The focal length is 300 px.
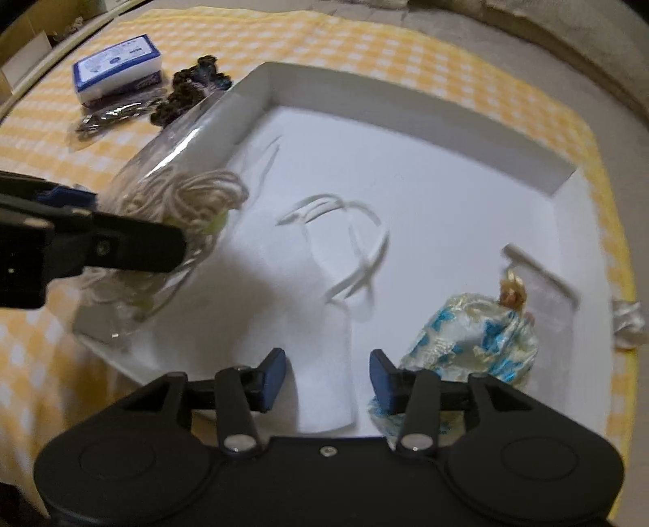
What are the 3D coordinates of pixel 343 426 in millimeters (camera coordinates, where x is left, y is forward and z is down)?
(-6, 158, 82)

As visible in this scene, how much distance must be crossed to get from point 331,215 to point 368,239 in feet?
0.10

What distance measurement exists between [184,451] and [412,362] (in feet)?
0.35

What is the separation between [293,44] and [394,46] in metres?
0.15

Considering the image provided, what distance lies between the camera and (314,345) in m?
0.17

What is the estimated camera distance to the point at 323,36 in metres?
0.35

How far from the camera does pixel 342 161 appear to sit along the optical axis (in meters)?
0.23

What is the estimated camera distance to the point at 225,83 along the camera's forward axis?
0.648 ft

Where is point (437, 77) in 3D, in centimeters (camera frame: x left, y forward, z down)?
(-13.8, 31.3, -26.8)

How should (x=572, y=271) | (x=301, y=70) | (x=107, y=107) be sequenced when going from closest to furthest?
(x=572, y=271) < (x=301, y=70) < (x=107, y=107)

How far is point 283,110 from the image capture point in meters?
0.26

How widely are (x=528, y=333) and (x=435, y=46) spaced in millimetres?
464

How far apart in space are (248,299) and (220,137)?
0.431ft

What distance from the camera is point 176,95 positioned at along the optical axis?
19.5cm

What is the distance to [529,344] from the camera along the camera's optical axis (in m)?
0.13

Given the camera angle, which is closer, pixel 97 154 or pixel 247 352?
pixel 247 352

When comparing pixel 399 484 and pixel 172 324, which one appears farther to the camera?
pixel 172 324

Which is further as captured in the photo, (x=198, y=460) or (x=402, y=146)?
(x=402, y=146)

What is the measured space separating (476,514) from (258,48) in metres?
0.48

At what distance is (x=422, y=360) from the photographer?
13.0cm

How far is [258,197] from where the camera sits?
213 mm

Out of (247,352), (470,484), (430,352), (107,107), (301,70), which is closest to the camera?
(470,484)

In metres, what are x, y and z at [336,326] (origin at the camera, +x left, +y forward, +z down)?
(-0.002, 0.180, 0.027)
